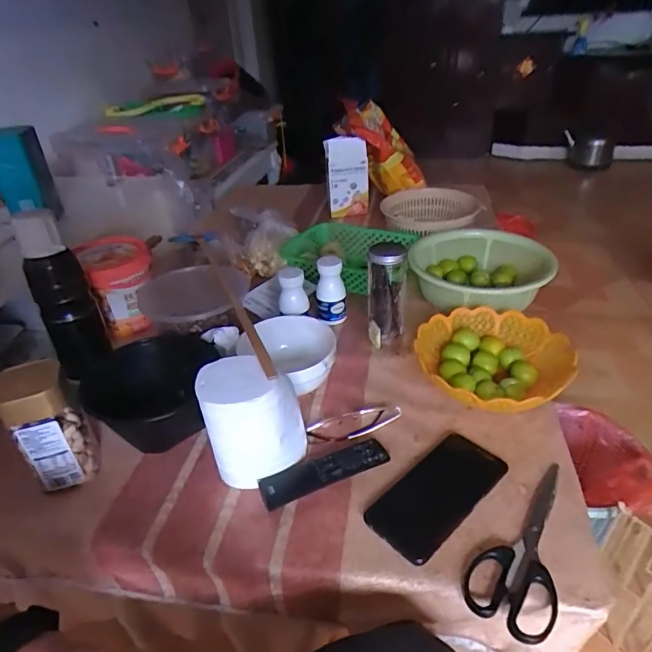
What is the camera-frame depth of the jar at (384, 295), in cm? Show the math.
Opposite edges: (387, 241), (387, 349)
Real size across the view ≈ 15.9 cm
Size in pixels = 349 − 241 = 108 px
Focal length ≈ 480 px
Depth = focal length × real size / size in pixels = 480 × 15.9 / 108 = 70.7 cm
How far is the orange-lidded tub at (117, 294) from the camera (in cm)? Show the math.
Opposite edges: (116, 235), (116, 340)
Real size across the view ≈ 17.9 cm
Size in pixels = 340 − 235 = 105 px
Depth = focal length × real size / size in pixels = 480 × 17.9 / 105 = 81.8 cm
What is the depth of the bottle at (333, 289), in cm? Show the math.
Opposite edges: (331, 254), (330, 325)
Real size across the view ≈ 11.6 cm
Size in pixels = √((331 − 330)² + (325 − 254)²) = 71 px
Depth = focal length × real size / size in pixels = 480 × 11.6 / 71 = 78.4 cm
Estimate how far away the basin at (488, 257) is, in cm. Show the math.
Opposite edges: (409, 266), (558, 268)
Real size across the view ≈ 25.9 cm
Size in pixels = √((558 − 409)² + (268 − 266)²) = 149 px
Depth = focal length × real size / size in pixels = 480 × 25.9 / 149 = 83.4 cm
